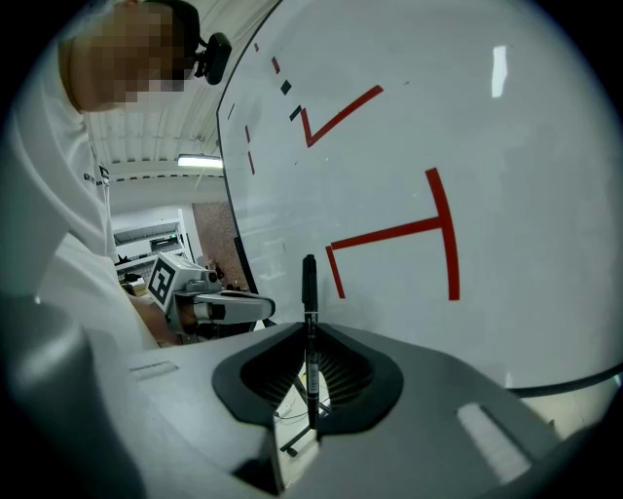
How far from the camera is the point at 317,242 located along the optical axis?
0.217 m

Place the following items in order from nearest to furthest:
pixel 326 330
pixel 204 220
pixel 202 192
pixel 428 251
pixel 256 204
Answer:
pixel 326 330 → pixel 428 251 → pixel 256 204 → pixel 202 192 → pixel 204 220

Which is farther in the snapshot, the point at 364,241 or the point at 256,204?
the point at 256,204

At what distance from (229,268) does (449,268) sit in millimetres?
5049

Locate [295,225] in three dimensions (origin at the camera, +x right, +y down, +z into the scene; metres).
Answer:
(-0.029, -0.039, 0.244)

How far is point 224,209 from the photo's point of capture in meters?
3.849

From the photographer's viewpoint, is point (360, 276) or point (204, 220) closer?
point (360, 276)

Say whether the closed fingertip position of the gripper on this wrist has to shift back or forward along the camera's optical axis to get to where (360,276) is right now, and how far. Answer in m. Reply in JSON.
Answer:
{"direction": "forward", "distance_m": 0.073}

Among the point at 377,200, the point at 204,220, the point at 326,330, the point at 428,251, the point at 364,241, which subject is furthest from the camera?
the point at 204,220

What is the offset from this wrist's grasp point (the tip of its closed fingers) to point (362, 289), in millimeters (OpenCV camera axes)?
(72, 0, 75)

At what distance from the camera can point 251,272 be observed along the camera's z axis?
0.466 m

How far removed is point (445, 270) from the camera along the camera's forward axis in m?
0.109

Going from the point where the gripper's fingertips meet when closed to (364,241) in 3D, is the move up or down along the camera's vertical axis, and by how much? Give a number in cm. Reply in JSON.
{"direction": "up", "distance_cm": 6.2}

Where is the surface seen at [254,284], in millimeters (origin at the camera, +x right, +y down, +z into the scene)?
(-198, 120, 474)

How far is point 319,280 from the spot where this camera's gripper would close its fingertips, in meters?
0.131

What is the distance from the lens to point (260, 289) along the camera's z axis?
448 millimetres

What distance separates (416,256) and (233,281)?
504.0 cm

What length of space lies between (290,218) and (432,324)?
0.250 m

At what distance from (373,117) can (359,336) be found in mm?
194

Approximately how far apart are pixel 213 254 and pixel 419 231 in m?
5.671

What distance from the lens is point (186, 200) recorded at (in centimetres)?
219.6

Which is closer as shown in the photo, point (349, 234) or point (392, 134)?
point (392, 134)

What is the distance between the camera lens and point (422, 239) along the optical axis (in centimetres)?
11.9

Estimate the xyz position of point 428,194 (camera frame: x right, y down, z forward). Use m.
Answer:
(0.102, -0.048, 0.105)

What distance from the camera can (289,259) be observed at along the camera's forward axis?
284mm

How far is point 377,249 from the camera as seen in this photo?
0.156 meters
